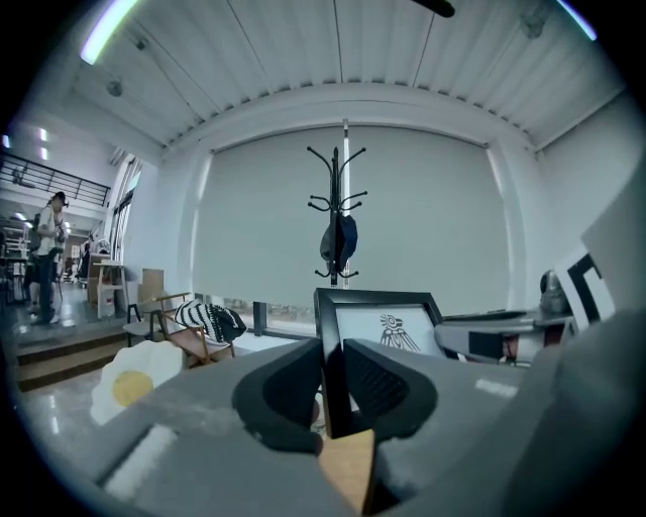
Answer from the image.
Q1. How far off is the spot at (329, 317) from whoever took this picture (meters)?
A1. ~0.119 m

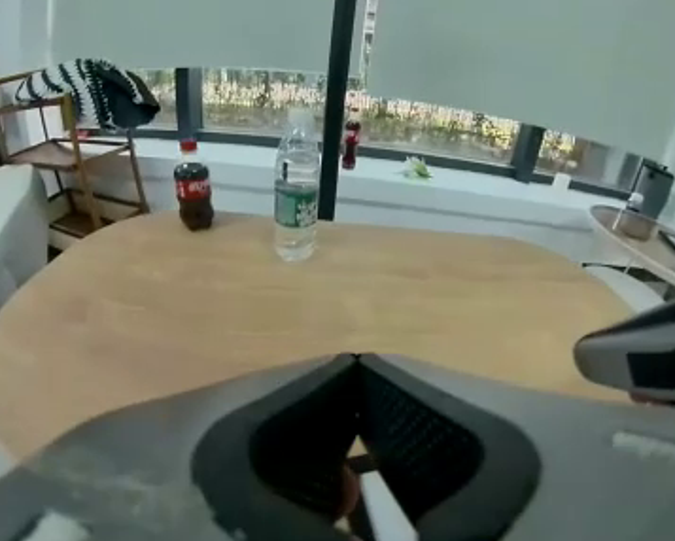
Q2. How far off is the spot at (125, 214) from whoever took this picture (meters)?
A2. ~1.098 m

